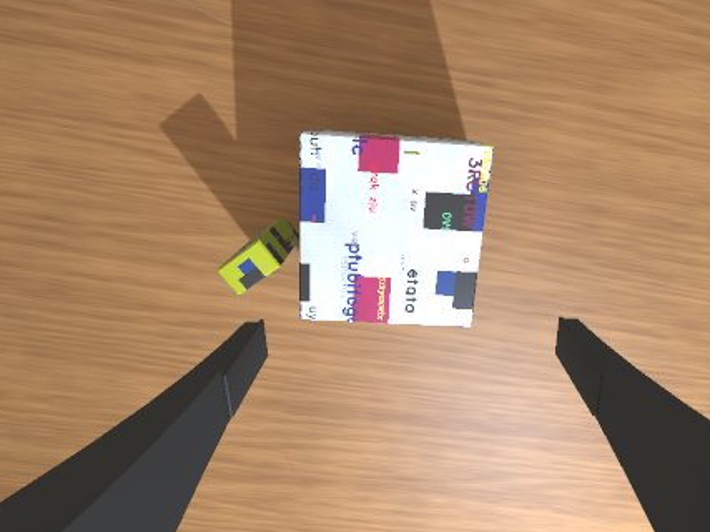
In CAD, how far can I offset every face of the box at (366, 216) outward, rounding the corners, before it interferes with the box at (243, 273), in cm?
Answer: 1.0
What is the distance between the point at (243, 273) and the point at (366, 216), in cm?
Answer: 6.6
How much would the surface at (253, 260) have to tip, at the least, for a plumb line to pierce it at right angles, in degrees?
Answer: 1
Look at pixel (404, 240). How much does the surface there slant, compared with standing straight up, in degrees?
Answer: 90
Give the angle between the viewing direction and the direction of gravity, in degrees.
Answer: 17
